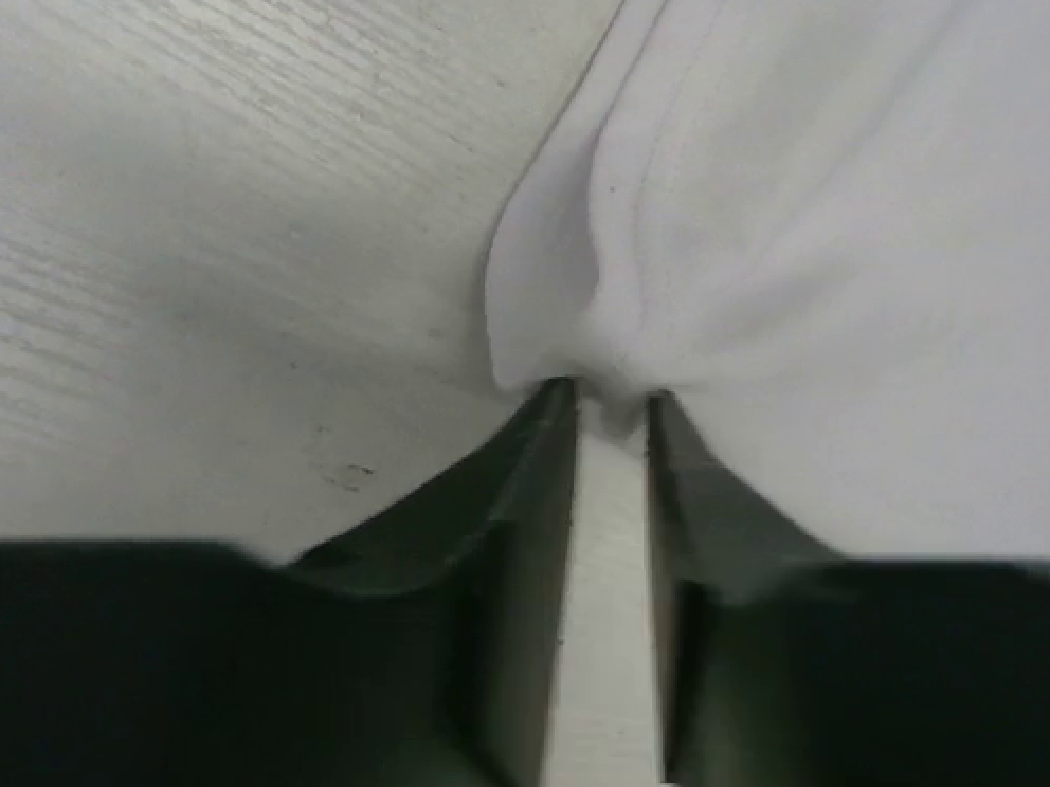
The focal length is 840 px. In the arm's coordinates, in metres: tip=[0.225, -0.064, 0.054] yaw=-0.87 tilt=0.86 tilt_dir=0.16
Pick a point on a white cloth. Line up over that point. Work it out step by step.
White cloth: at (940, 191)
Where the gripper would land: (523, 356)
Offset right in the image: about 0.128 m
Offset up in the image: about 0.036 m
Image right, in the arm's axes = (cos(yaw), sin(yaw)) = (cos(-0.87), sin(-0.87)) = (0.645, -0.764)
Image up, in the arm's axes = (-sin(yaw), cos(yaw)) = (0.764, 0.645)
Move = offset right * image right + offset up * image up = 0.128 * (0.645, -0.764) + 0.036 * (0.764, 0.645) = (0.110, -0.075) m
Goal = tip + move = (0.225, -0.064) + (0.110, -0.075) = (0.335, -0.139) m
Distance to move = sqrt(0.110^2 + (-0.075)^2) = 0.133 m
Lined up before the move (within 0.02 m)? 0.133 >= 0.02, so no
